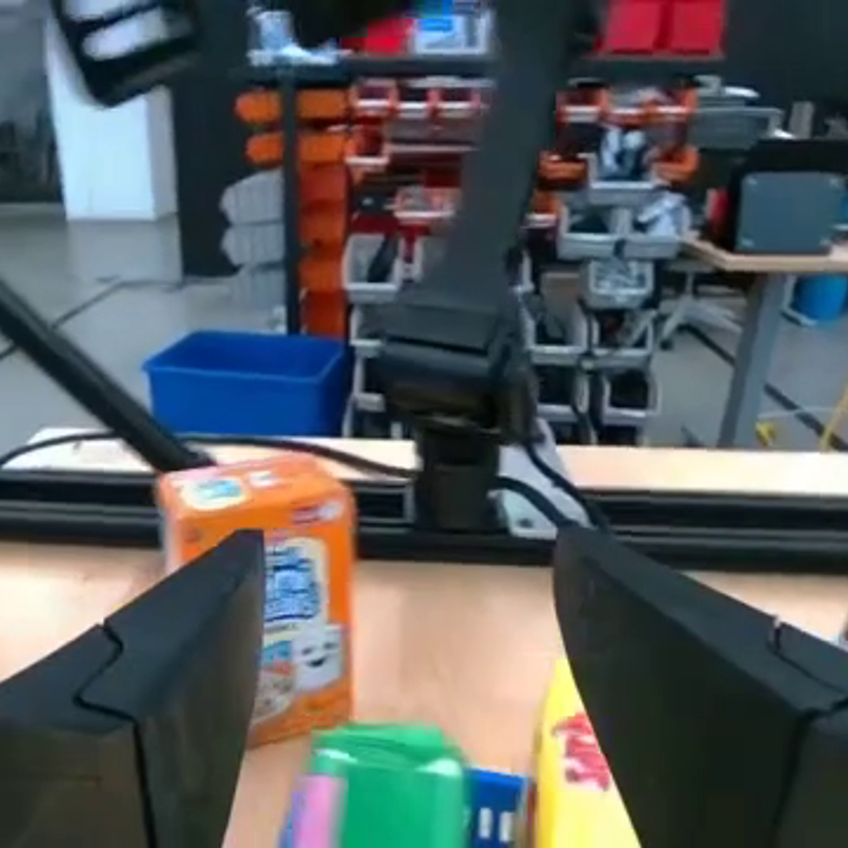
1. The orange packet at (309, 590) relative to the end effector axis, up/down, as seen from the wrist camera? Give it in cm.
Down by 12.3 centimeters
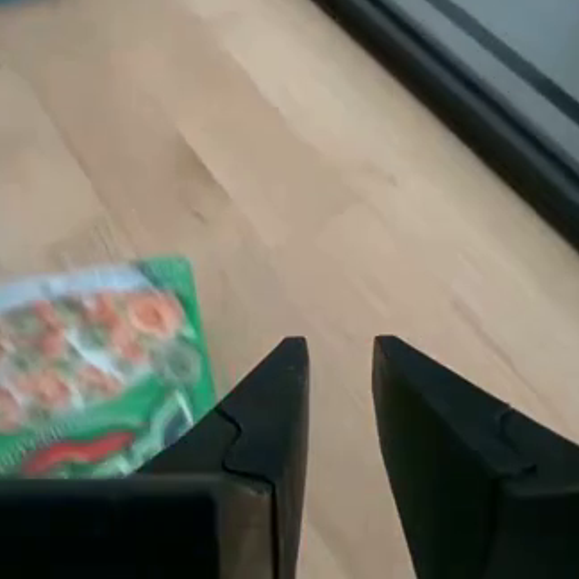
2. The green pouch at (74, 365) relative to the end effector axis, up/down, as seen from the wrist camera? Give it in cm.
Down by 2.8 centimeters
